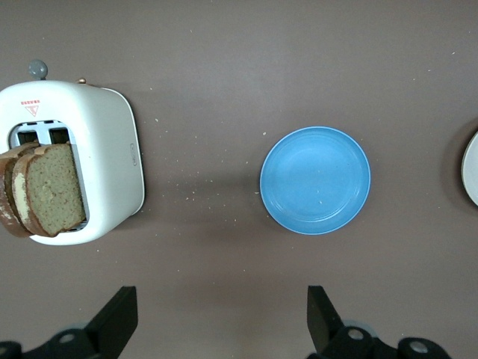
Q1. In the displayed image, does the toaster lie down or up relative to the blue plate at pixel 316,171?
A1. up

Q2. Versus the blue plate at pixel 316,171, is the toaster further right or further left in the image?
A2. left

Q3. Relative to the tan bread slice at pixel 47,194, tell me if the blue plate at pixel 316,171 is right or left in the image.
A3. right

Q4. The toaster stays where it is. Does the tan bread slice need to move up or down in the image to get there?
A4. up

